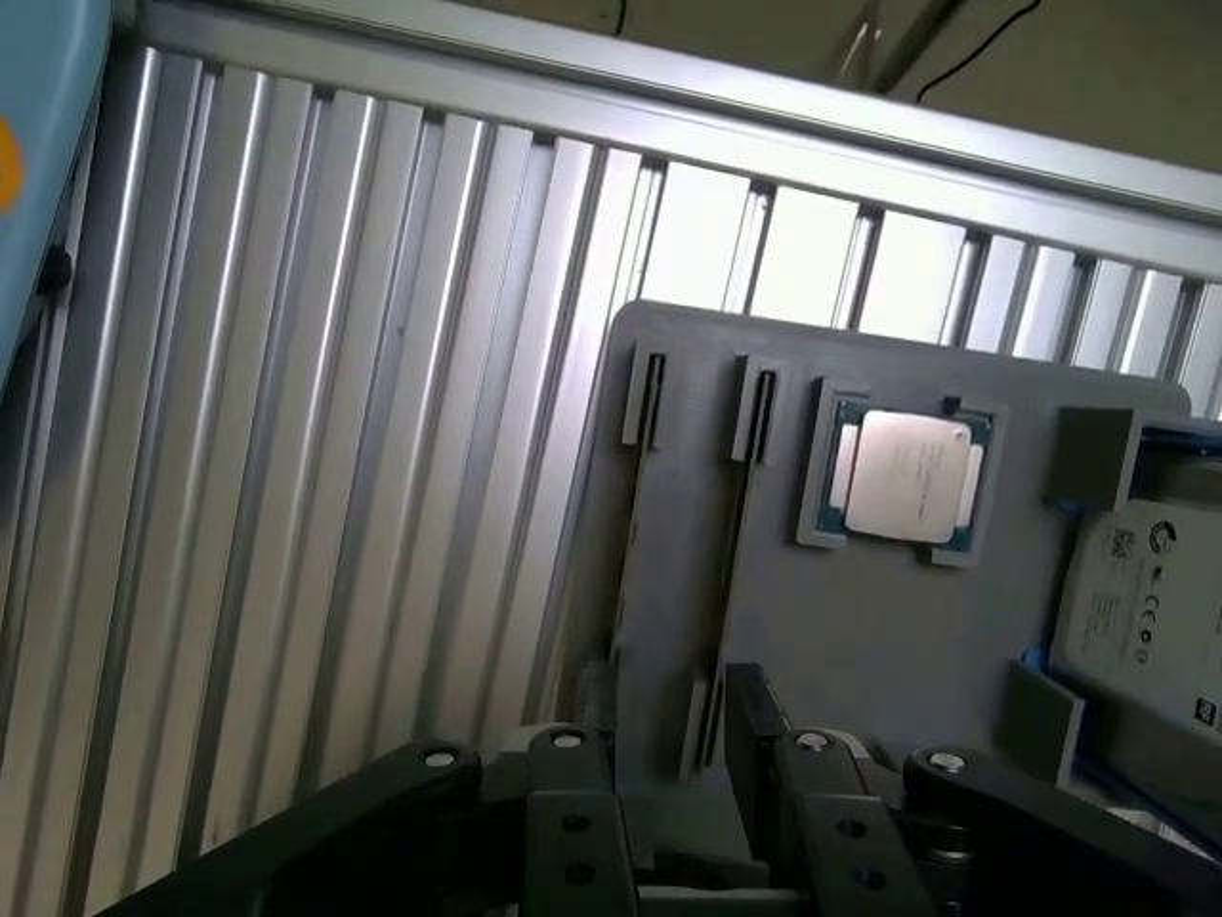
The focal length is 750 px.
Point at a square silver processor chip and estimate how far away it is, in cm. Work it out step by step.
Pixel: (909, 463)
Edge pixels: (900, 539), (917, 414)
Size in the image = √((917 − 900)² + (539 − 414)²) = 126 px
Physical size ≈ 4.2 cm
Depth = focal length × physical size ÷ size in the image = 750 × 4.2 ÷ 126 = 25.0 cm
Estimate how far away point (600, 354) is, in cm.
27.3
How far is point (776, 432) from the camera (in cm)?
24.4
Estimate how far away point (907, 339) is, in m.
0.269
